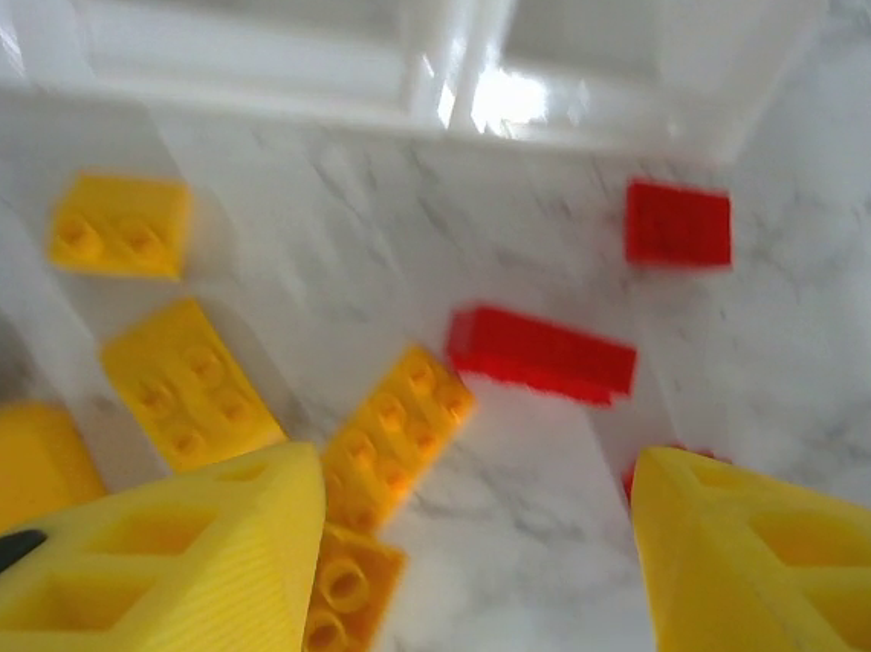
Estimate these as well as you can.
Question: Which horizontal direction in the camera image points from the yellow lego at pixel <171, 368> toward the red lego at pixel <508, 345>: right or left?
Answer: right

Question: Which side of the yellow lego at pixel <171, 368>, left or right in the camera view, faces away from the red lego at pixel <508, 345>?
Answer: left

